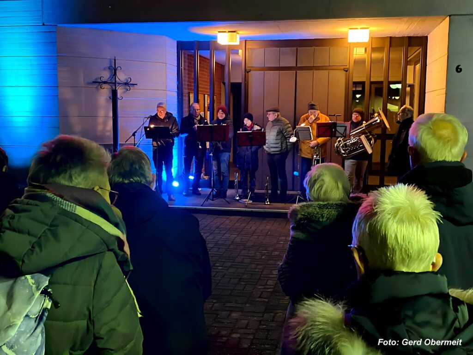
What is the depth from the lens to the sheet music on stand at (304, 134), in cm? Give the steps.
Edges: (294, 133), (312, 133)
True size across the line of sight: about 36.1 cm
Size in the image = 312 - 294 = 18 px
Focal length: about 480 px
Distance = focal length * true size / size in the image = 480 * 36.1 / 18 = 962.7 cm
